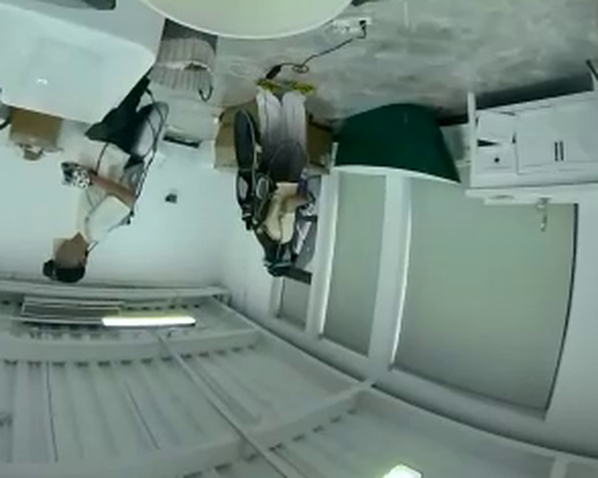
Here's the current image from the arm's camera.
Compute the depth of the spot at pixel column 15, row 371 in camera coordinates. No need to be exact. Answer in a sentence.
The camera sees the spot at pixel column 15, row 371 at a depth of 7 feet.
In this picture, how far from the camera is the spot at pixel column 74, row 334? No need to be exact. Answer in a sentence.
Along the camera's viewing axis, the spot at pixel column 74, row 334 is 11 feet out.
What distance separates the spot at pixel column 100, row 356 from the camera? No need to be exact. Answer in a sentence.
The scene depth at the spot at pixel column 100, row 356 is 10 feet.
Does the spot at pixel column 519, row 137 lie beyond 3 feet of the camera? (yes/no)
yes
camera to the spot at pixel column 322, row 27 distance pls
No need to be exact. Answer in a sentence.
From the viewpoint of this photo, the spot at pixel column 322, row 27 is 5 feet away.
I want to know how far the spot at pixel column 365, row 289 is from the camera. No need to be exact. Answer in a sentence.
The camera's distance to the spot at pixel column 365, row 289 comes out to 12 feet.
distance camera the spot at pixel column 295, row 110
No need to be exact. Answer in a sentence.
As far as I can tell, the spot at pixel column 295, row 110 is 7 feet from the camera.
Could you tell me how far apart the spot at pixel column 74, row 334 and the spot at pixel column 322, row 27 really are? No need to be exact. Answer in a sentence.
The Euclidean distance from the spot at pixel column 74, row 334 to the spot at pixel column 322, row 27 measures 14 feet.
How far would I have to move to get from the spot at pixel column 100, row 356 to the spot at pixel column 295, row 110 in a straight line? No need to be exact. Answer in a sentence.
Going straight from the spot at pixel column 100, row 356 to the spot at pixel column 295, row 110 covers 11 feet.
